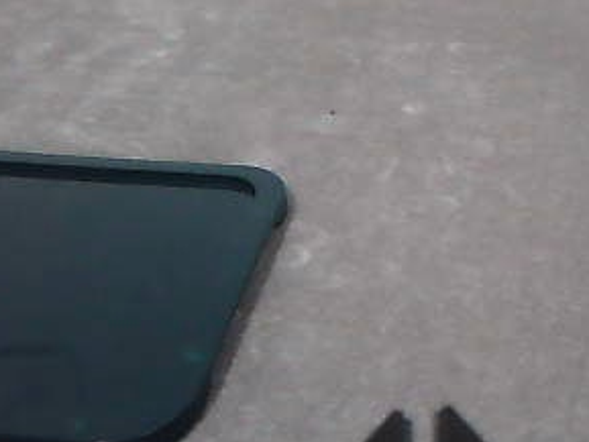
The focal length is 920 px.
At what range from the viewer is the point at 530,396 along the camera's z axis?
0.289m

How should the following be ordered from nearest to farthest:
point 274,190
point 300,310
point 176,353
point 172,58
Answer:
1. point 176,353
2. point 300,310
3. point 274,190
4. point 172,58

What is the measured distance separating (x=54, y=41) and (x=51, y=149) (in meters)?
0.133

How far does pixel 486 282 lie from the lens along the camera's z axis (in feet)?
1.119

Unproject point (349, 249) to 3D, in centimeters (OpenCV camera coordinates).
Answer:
(2.2, 1.1, 36.5)

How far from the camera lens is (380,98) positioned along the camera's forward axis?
47.6cm

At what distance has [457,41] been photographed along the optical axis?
0.537m

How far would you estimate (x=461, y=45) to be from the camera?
53.4cm

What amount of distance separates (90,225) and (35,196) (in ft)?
0.117

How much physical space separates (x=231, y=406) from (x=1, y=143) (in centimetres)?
21.4

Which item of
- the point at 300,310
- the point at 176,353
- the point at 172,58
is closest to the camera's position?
the point at 176,353

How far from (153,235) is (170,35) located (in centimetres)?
21.8

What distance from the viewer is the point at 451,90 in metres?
0.483

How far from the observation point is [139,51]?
538mm

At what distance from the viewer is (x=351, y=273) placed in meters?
0.350

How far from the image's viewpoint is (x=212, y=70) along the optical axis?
0.513m

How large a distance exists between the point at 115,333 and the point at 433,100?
0.729 feet

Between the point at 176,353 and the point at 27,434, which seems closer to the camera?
the point at 27,434

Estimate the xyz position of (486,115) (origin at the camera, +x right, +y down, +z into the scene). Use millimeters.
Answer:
(96, -54, 456)

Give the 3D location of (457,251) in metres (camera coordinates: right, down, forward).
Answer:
(0.064, 0.012, 0.359)

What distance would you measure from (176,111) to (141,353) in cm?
18.8

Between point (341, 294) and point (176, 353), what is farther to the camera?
point (341, 294)

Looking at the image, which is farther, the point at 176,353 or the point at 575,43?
the point at 575,43
